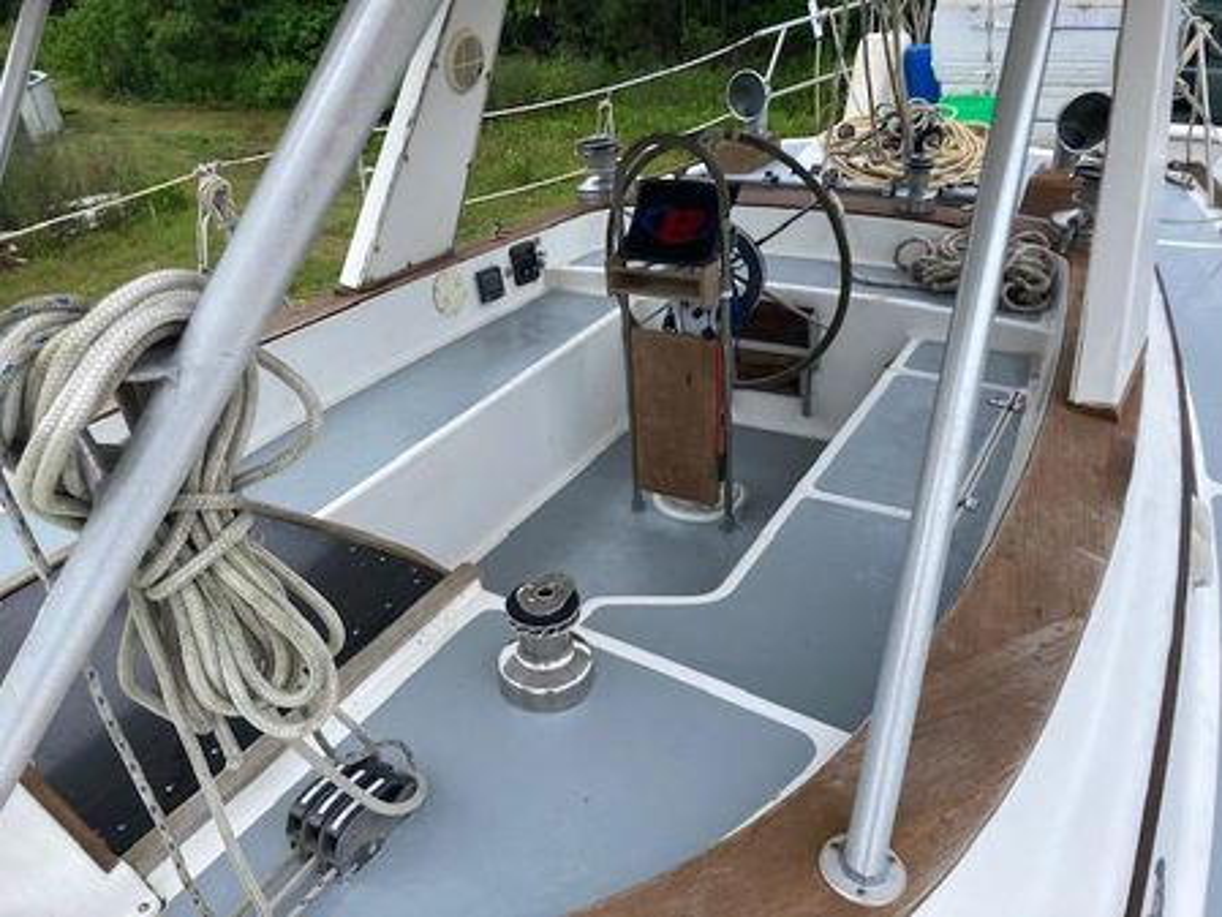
<question>What's the camera's distance to the steering wheel located at (741, 243), in meters?</question>
<answer>3.49 meters</answer>
<question>Depth of the rope coil located at (885, 145) from the viewer, in meters?</question>
<answer>4.56 meters</answer>
<question>What's the depth to the white rope located at (951, 257), in meters?</question>
<answer>3.95 meters</answer>
<question>Tell me which of point (692, 556) and point (102, 376) is more distant from the lens.</question>
<answer>Point (692, 556)</answer>
